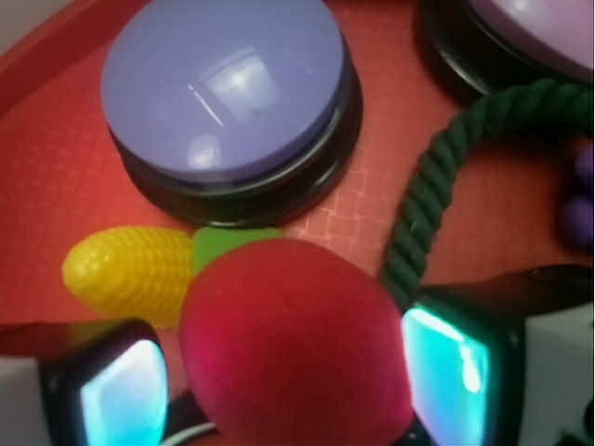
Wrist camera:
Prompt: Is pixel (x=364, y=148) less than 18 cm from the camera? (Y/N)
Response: Y.

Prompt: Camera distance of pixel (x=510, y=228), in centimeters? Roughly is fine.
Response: 10 cm.

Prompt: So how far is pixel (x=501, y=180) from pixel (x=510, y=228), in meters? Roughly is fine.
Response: 0.02 m.

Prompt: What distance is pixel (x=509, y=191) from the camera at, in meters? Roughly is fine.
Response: 0.11 m.

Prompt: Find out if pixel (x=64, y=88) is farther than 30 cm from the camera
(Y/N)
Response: N.

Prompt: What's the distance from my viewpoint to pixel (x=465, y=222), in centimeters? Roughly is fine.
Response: 11 cm.

